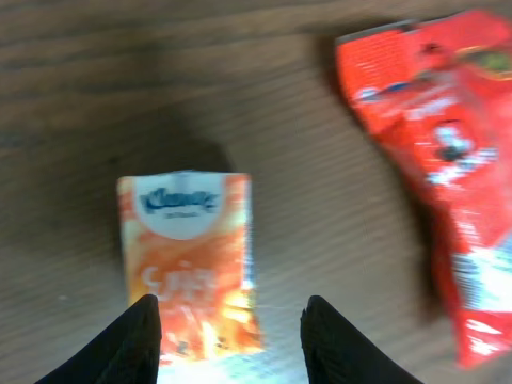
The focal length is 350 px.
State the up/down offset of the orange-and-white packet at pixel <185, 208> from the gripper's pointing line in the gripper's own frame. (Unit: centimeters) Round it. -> 1 cm up.
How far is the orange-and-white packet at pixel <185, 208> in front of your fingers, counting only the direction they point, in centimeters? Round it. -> That'd be 4 cm.
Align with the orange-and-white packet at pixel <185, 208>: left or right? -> Confirmed: left.
